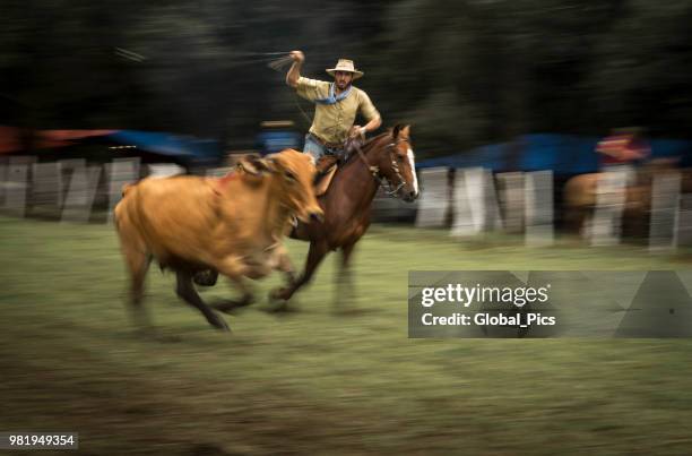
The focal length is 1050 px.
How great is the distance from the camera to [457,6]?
18.5 metres

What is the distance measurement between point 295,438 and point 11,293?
605 centimetres

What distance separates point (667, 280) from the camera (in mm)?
11555

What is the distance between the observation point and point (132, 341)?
9.63m

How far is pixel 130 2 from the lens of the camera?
2111 centimetres

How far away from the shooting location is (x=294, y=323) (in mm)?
10555

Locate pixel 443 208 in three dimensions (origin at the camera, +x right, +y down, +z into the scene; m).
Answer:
(1.76, -0.35, 18.89)

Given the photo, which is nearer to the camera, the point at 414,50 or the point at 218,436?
the point at 218,436

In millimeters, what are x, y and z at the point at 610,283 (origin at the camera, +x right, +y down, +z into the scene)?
(3051, 640, 12125)

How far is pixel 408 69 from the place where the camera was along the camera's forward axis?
806 inches

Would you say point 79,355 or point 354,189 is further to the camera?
point 354,189

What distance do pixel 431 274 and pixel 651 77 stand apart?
23.1 feet

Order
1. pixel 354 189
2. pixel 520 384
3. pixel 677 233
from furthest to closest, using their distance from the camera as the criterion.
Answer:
1. pixel 677 233
2. pixel 354 189
3. pixel 520 384

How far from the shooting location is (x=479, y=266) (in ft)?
47.0

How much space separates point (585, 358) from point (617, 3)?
10.8 m

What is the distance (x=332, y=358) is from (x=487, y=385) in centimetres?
149

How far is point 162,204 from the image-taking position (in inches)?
375

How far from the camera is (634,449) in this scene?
6.66 m

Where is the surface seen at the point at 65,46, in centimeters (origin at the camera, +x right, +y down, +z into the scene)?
(-587, -378, 2191)

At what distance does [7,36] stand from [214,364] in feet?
47.5

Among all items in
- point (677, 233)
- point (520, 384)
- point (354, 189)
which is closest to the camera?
point (520, 384)

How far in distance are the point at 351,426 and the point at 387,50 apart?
14990 millimetres

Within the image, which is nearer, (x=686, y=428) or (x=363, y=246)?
(x=686, y=428)
